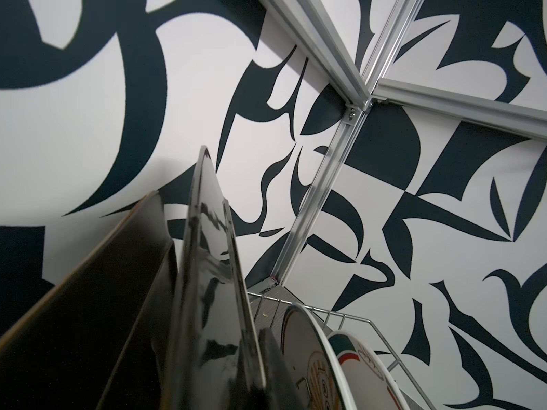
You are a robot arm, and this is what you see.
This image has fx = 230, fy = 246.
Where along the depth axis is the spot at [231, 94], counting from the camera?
Depth: 24.7 centimetres.
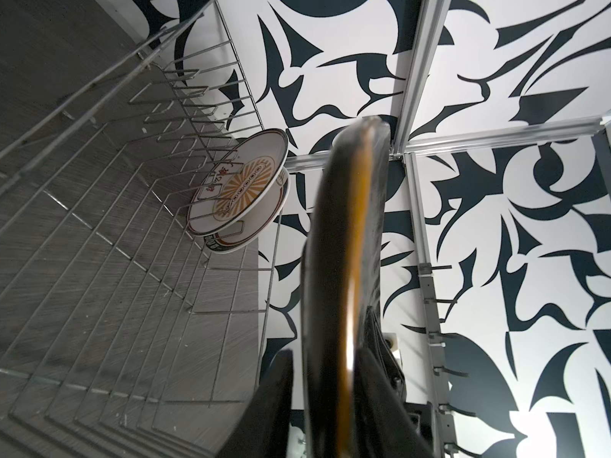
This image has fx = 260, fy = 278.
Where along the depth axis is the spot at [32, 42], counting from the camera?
Depth: 24.1 centimetres.
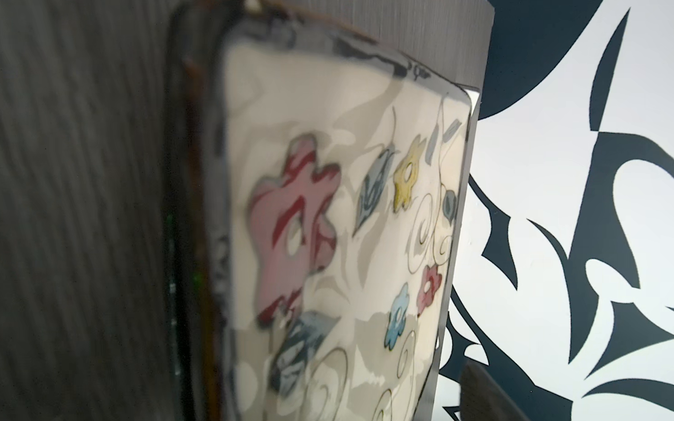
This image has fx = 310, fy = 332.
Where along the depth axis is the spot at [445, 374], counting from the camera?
Depth: 49.3 centimetres.
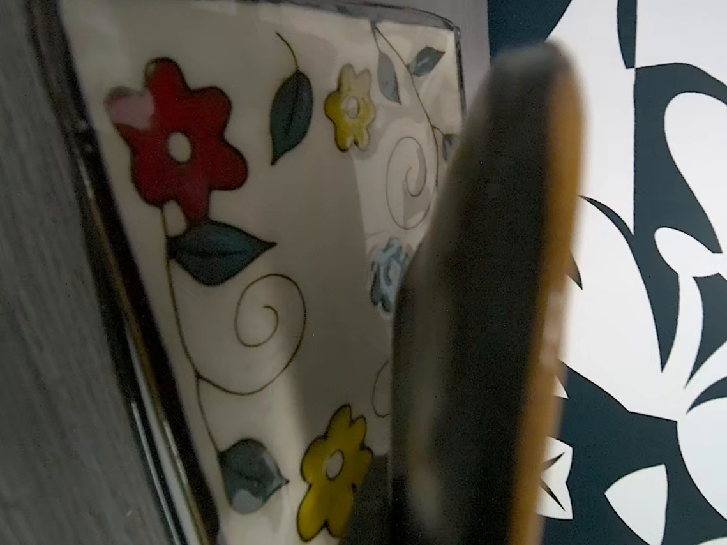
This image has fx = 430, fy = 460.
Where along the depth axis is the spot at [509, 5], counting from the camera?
Depth: 36.4 centimetres.
